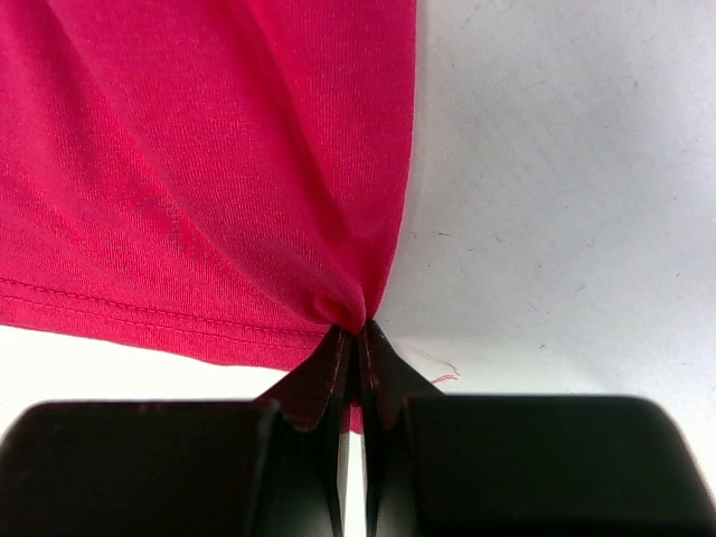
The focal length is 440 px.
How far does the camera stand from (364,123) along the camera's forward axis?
0.303 feet

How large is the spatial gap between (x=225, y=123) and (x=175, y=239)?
0.039 meters

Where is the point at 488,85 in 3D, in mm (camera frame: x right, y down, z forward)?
(27, -36, 88)

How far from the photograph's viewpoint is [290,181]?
0.335ft

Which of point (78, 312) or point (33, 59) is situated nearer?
point (33, 59)

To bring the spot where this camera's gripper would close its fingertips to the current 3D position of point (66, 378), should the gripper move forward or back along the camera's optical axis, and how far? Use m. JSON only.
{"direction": "forward", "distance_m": 0.030}

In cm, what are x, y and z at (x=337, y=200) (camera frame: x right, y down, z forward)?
(-0.4, -1.6, 10.7)

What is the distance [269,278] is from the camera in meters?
0.122

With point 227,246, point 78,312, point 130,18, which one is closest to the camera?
point 130,18

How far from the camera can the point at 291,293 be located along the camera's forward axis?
5.01 inches

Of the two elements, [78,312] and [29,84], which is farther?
[78,312]

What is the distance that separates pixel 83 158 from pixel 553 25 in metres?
0.103

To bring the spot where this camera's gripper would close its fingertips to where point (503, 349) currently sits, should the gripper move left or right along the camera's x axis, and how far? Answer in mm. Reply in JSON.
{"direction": "right", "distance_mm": 50}

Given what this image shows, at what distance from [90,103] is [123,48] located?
18mm

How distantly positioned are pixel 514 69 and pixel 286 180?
0.173 feet

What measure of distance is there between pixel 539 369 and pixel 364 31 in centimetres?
12.6

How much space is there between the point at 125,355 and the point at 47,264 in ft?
0.156

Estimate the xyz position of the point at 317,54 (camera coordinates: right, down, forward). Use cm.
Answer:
(-0.7, -4.0, 8.3)

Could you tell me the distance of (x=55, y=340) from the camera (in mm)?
160

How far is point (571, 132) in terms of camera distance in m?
0.093

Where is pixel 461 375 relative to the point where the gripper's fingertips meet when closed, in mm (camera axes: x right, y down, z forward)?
(39, 19, 11)

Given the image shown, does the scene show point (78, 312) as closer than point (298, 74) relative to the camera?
No

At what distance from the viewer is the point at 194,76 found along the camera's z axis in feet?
0.286

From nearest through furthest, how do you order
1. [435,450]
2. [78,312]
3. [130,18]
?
[435,450], [130,18], [78,312]

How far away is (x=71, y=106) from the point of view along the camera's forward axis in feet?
0.309

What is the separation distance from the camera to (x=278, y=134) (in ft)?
0.314

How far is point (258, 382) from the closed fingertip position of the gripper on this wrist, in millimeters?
50
